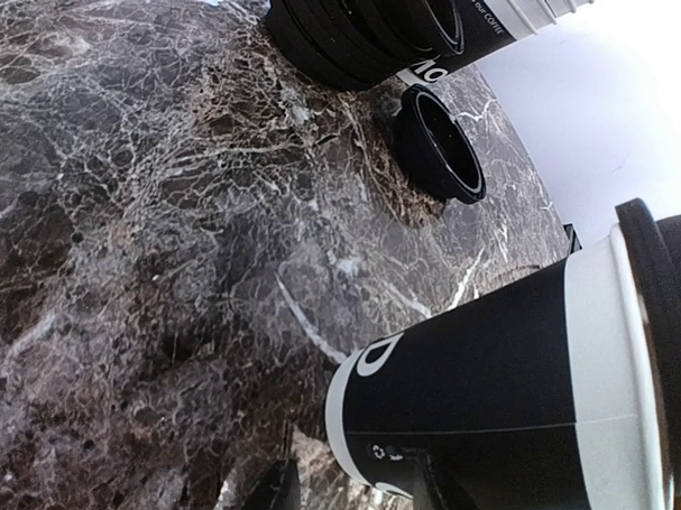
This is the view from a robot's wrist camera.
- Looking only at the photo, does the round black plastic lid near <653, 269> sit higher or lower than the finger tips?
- Higher.
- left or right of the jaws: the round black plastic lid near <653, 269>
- Right.
